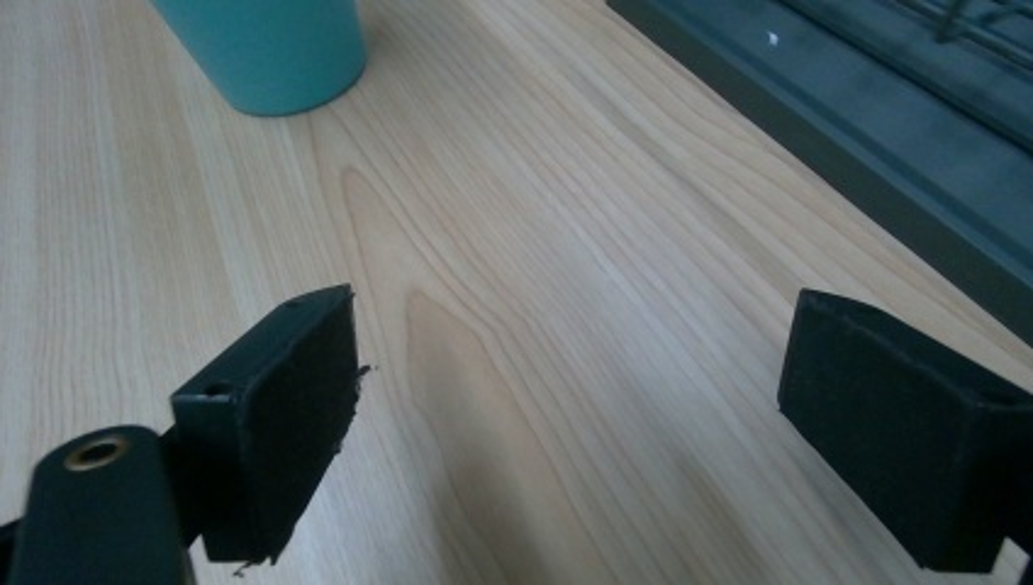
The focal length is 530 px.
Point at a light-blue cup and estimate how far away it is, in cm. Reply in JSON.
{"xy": [278, 49], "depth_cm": 17.8}
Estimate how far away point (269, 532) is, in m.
0.066
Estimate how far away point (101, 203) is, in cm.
18.0
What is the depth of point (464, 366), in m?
0.138
